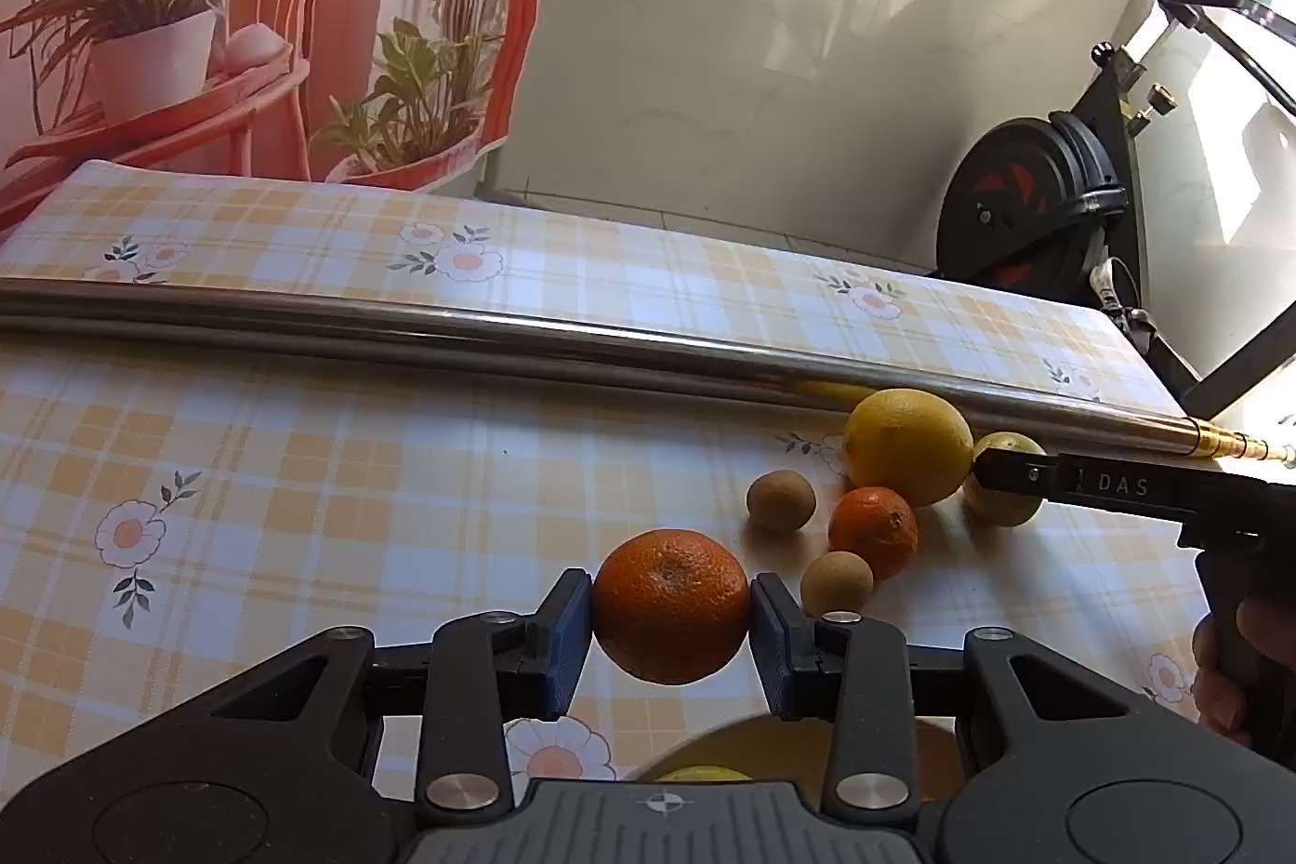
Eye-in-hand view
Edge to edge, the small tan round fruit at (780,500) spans 2.9 centimetres.
